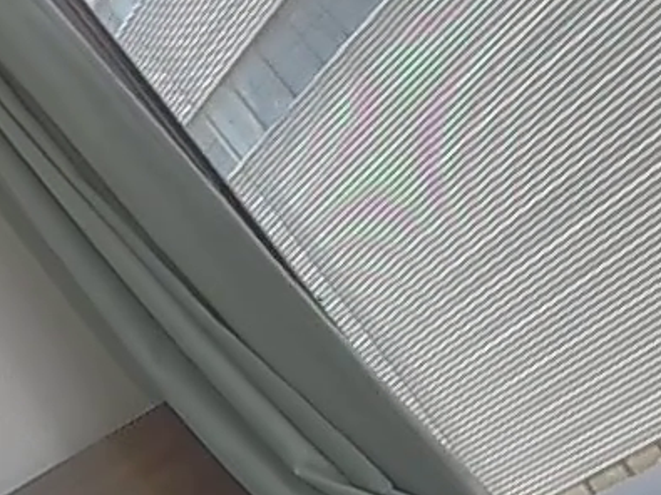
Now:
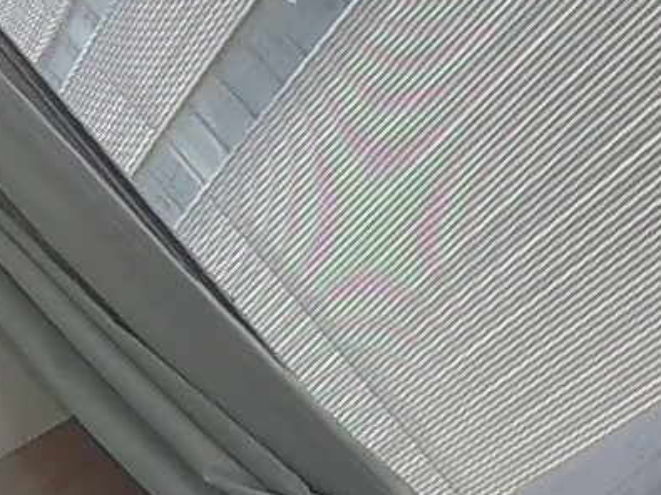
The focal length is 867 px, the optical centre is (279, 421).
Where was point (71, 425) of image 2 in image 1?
[163, 412]
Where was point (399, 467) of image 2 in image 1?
[471, 465]
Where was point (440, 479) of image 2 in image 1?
[494, 473]
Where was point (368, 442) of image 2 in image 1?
[447, 442]
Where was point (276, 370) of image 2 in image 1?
[367, 371]
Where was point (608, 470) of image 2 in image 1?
out of view
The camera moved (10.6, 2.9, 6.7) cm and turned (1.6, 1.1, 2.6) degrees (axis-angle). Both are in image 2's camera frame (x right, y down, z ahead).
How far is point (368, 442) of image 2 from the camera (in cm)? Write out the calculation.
In image 1: (447, 442)
Lens distortion: small
With the camera's turn undone = (447, 442) rotated by (-1.6, -1.1, -2.6) degrees = (431, 459)
Parallax in x = 431 - 368 = 63 px
Pixels from centre = 431 - 279 = 152 px
Depth = (focal length * move right - pixels from centre * move ahead) / parallax = (867 * 10.6 - 152 * 6.7) / 63 = (9190.2 - 1018.4) / 63 = 8171.8 / 63 = 129.7 cm
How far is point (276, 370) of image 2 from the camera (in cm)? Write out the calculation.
In image 1: (367, 371)
Lens distortion: small
With the camera's turn undone = (367, 371) rotated by (-1.6, -1.1, -2.6) degrees = (348, 392)
Parallax in x = 348 - 276 = 72 px
Pixels from centre = 348 - 279 = 69 px
Depth = (focal length * move right - pixels from centre * move ahead) / parallax = (867 * 10.6 - 69 * 6.7) / 72 = (9190.2 - 462.3) / 72 = 8727.9 / 72 = 121.2 cm
